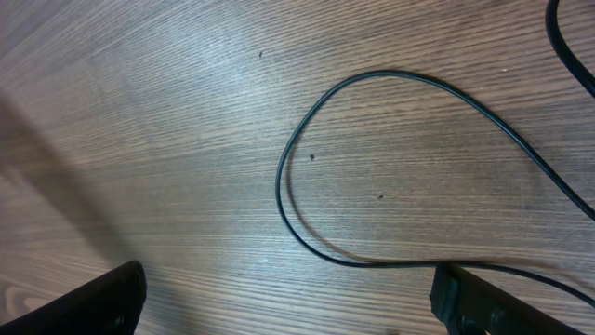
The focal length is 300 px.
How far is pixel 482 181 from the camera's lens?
17.4 cm

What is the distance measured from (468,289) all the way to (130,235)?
34.8 cm

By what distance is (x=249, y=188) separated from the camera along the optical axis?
0.246 m

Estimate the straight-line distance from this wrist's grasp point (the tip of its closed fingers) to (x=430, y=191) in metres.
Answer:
0.129

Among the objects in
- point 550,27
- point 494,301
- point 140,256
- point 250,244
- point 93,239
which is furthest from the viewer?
point 93,239

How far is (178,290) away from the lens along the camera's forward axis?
33.2cm

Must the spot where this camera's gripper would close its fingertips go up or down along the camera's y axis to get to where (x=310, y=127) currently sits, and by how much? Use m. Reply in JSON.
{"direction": "up", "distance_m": 0.062}

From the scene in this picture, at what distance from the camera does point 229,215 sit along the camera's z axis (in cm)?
26.5

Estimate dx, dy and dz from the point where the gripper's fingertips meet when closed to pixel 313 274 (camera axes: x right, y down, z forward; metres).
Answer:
(0.016, 0.054, 0.152)

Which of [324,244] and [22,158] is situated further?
[22,158]

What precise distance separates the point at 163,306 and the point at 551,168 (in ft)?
1.274

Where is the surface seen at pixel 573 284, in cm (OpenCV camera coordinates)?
(16.0, 6.7, 17.2)

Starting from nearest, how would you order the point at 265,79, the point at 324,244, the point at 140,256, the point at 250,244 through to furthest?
the point at 265,79 → the point at 324,244 → the point at 250,244 → the point at 140,256

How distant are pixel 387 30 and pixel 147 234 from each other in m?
0.301

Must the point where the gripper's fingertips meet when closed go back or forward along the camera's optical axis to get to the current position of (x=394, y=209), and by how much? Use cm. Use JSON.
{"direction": "forward", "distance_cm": 10.7}

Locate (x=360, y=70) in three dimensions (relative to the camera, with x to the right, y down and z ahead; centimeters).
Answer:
(4.0, -5.9, 18.3)

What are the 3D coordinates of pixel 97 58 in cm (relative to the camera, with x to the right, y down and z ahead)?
(-18.0, -9.9, 27.2)

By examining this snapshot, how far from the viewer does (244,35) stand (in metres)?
0.207

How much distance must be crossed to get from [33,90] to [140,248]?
0.211 m

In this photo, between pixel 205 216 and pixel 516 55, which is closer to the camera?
pixel 516 55

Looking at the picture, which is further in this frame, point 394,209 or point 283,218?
point 283,218

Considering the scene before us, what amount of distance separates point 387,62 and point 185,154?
0.181 meters

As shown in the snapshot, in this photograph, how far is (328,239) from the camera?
231 millimetres

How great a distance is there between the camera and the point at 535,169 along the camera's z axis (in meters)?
0.162

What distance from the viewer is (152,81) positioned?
0.254 m

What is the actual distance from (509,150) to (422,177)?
0.048 metres

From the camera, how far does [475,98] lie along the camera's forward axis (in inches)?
6.43
